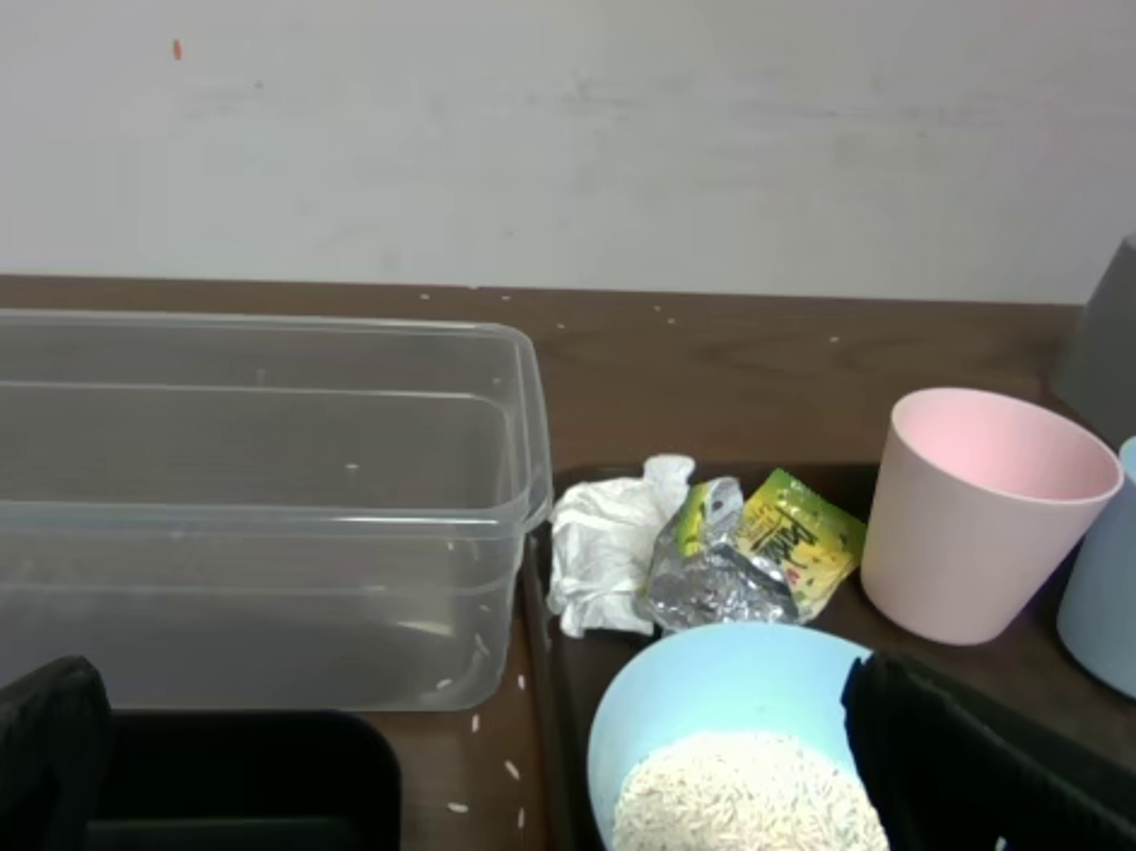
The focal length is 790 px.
> Can you tell how far the pink cup near 982,553 is from the camera?
It's 10.9 inches away.
> What is the true length of the pink cup near 982,553, not its size in pixels?
Estimated 3.8 inches.
